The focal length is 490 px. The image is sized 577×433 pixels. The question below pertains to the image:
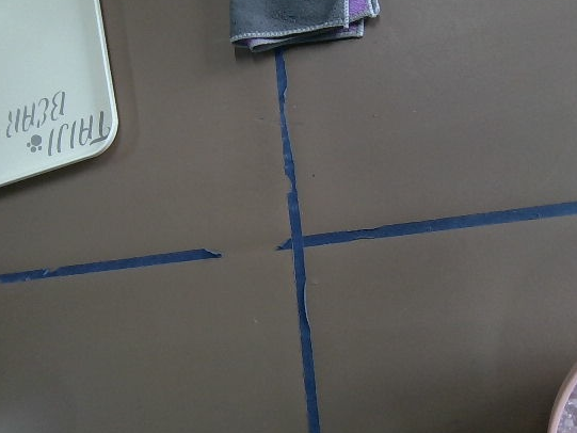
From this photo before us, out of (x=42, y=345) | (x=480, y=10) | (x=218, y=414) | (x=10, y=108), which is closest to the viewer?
(x=480, y=10)

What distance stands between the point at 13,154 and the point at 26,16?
0.519 feet

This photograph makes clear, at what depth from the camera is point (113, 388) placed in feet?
1.586

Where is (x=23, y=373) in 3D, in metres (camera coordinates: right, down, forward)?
(-0.272, 0.162, 0.516)

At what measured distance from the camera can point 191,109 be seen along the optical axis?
48.4 cm

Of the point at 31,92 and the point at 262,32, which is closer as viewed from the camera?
the point at 262,32

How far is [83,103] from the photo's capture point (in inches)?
20.51

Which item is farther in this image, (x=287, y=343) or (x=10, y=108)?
(x=10, y=108)

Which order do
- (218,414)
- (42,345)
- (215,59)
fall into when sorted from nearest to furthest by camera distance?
(218,414)
(215,59)
(42,345)

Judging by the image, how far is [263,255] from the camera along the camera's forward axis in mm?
448

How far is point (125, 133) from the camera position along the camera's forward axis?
1.656 feet

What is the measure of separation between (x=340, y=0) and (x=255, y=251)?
9.28 inches

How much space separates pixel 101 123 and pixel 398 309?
1.143 ft

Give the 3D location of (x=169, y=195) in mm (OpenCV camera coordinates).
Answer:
(-116, -20, 483)

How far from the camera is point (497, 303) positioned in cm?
38.6

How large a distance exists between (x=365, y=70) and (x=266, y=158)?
0.390ft

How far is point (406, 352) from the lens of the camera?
0.404 meters

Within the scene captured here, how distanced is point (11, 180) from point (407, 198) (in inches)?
16.31

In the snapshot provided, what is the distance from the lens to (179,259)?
0.474m

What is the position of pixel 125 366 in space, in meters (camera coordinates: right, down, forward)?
(-0.157, 0.144, 0.481)

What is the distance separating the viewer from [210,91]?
479 mm

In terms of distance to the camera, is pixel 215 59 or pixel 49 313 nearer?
pixel 215 59

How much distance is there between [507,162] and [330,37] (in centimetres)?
18.9
